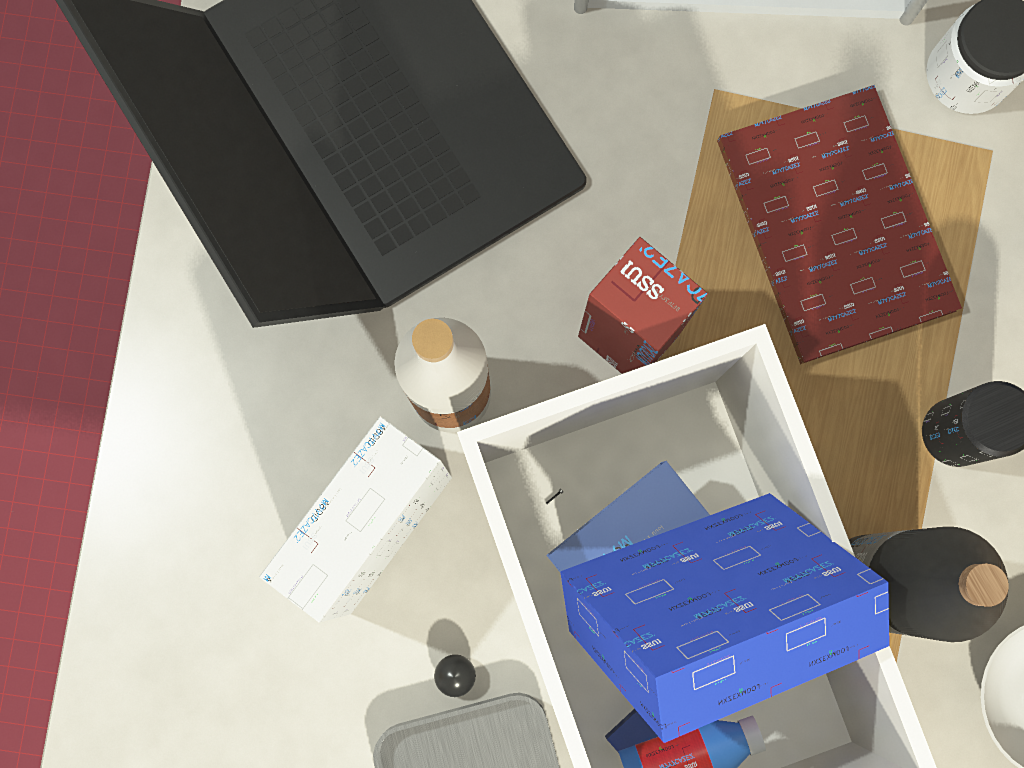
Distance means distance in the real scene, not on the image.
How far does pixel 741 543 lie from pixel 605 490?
22.8 centimetres

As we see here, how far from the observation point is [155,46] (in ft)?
3.92

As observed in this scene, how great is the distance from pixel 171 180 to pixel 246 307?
12.5 centimetres

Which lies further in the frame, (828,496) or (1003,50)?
(1003,50)

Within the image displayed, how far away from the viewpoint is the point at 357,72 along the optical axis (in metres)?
1.30

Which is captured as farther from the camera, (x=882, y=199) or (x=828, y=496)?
(x=882, y=199)

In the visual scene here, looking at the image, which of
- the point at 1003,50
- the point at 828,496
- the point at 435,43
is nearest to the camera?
the point at 828,496

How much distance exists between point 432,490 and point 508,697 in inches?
8.12

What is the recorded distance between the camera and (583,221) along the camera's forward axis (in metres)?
1.29

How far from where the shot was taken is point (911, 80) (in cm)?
131.5

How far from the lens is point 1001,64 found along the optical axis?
1.21 m

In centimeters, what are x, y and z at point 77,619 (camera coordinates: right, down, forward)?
(-40.7, 22.1, 124.3)

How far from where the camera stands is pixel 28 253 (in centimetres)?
220.1

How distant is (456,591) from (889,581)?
41.0 cm

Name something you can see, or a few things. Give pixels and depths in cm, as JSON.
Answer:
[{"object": "bottle", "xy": [699, 747], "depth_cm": 108.0}, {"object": "book", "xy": [838, 224], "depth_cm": 127.6}]

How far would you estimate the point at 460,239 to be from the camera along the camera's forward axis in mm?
1281

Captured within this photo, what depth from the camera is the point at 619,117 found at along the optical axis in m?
1.31

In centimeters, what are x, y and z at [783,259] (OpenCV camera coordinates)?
(26.1, -11.9, 127.2)
